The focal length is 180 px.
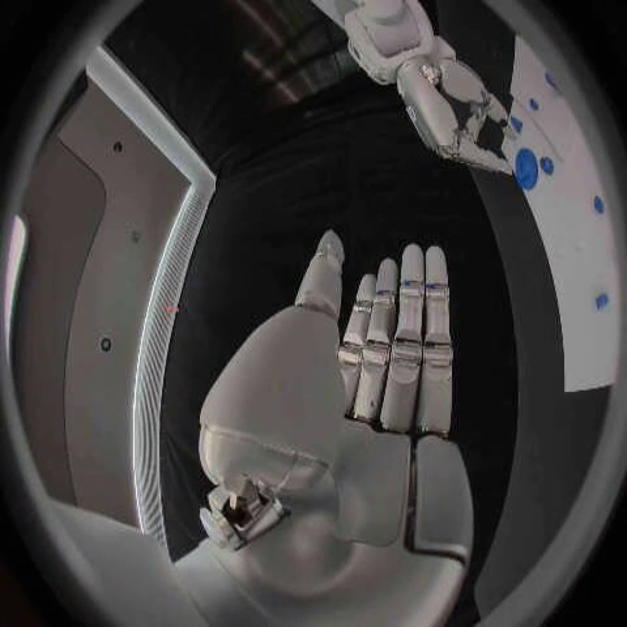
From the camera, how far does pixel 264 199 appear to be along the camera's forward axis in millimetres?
1071

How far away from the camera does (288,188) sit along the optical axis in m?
1.01

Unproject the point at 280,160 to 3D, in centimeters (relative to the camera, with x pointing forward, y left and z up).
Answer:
(115.0, 27.7, 94.4)

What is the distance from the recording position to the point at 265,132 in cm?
117.9

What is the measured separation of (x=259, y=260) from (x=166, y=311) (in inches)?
31.93

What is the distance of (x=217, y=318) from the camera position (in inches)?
36.37

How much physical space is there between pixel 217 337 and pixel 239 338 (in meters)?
0.17

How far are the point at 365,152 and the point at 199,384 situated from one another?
143.8cm

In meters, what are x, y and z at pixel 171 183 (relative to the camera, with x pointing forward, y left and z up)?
(0.988, 1.154, 0.838)

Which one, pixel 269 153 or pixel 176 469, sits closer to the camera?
pixel 176 469

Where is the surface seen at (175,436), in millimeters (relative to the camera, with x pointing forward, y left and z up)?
(783, 857, -596)

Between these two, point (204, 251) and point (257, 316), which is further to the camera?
point (204, 251)

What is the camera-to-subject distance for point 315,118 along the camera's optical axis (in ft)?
3.60

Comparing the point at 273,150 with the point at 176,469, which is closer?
the point at 176,469

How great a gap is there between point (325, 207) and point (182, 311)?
3.695 ft

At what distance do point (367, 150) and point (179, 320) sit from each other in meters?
1.54

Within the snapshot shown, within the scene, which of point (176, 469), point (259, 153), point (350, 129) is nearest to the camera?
point (176, 469)

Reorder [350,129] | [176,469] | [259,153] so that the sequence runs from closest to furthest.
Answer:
[176,469] → [350,129] → [259,153]

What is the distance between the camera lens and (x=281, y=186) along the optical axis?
3.430 feet

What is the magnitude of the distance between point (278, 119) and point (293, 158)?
15.75 inches

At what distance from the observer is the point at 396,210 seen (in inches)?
27.70

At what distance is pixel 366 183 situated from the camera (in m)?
0.80

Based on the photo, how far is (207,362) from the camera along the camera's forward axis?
86.2 centimetres
